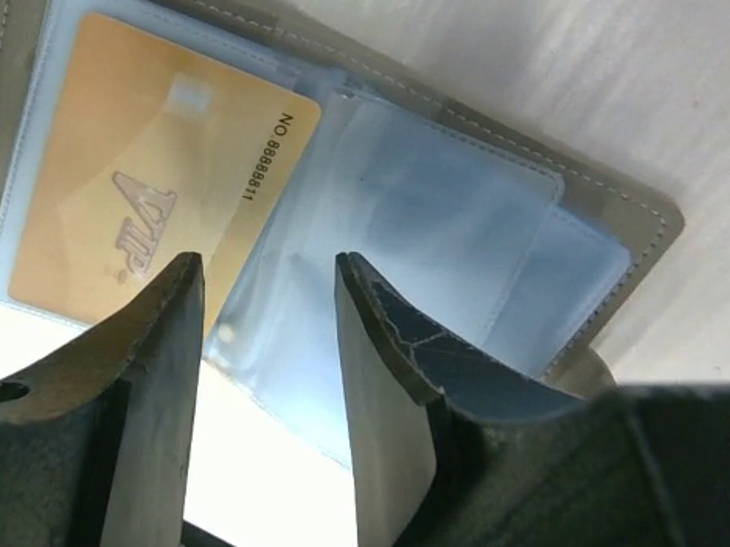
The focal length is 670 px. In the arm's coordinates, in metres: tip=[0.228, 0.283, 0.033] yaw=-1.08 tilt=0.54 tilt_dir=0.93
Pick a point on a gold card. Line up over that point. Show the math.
Gold card: pixel (179, 135)
Spot straight below the gripper: (285, 231)
Gap right in the image ≈ -0.023 m
Gap up in the image ≈ 0.026 m
Image right, in the arm's axes = (cos(yaw), sin(yaw)) = (cos(-1.08), sin(-1.08)) = (0.471, -0.882)
Image up, in the arm's axes = (-sin(yaw), cos(yaw)) = (0.882, 0.471)
Move = gap right × image right + gap up × image up = -0.023 × (0.471, -0.882) + 0.026 × (0.882, 0.471) = (0.012, 0.033) m
New position = tip + move = (0.228, 0.283) + (0.012, 0.033) = (0.240, 0.316) m
Distance to move = √(0.012² + 0.033²) = 0.035 m
Lined up already (within 0.02 m)? 0.035 ≥ 0.02, so no
